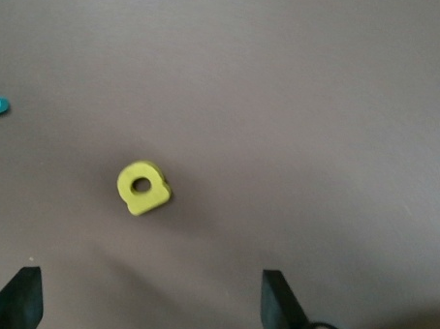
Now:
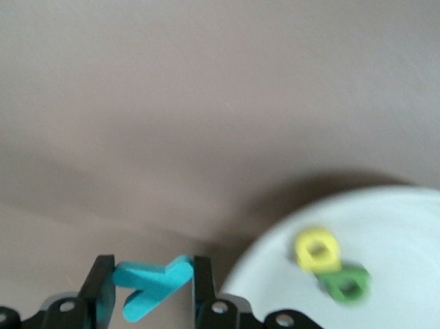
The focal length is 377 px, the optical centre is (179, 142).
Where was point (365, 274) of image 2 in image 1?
out of view
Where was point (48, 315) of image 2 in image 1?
on the gripper
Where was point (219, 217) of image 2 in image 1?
[364, 325]
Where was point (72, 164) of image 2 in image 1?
[218, 230]
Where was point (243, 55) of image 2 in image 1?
[437, 159]
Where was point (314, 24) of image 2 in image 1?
out of view
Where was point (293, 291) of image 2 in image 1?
out of view
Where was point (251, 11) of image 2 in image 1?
out of view
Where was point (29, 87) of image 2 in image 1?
[197, 142]
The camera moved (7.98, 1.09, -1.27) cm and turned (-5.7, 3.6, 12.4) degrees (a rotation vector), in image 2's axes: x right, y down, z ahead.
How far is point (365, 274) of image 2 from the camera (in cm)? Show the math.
Same point in image 1: out of view, so can't triangulate
Depth by eye ≈ 22.7 cm
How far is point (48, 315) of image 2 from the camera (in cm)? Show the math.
Same point in image 1: it moves with the camera, so can't triangulate
Depth by eye ≈ 11.3 cm
